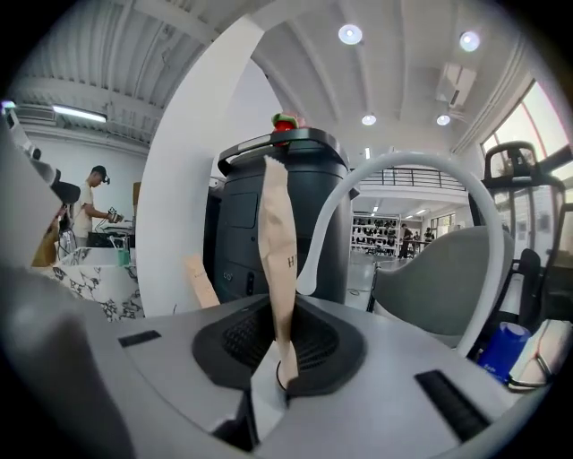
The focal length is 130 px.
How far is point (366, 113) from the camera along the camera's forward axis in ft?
12.106

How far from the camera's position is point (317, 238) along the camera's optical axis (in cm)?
16.9

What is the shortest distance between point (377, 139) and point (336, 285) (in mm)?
6478

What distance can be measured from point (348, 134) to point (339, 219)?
6353 mm

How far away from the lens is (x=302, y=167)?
1.257 feet

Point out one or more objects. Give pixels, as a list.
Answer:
- toothbrush (277, 236)

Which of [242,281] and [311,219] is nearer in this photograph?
[311,219]

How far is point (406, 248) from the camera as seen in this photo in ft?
13.902

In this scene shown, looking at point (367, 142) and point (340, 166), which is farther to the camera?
point (367, 142)

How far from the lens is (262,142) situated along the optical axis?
14.26 inches

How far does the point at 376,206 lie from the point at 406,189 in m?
1.549

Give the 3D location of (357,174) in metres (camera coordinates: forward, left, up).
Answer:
(0.132, -0.079, 0.058)

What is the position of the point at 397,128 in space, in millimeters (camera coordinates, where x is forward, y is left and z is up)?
(3513, -4165, 3693)

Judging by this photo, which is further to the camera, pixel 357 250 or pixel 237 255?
pixel 357 250

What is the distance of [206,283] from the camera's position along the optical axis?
0.227 metres

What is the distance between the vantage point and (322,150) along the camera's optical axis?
0.368m

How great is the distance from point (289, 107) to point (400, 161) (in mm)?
6425

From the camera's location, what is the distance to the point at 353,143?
495.1 cm
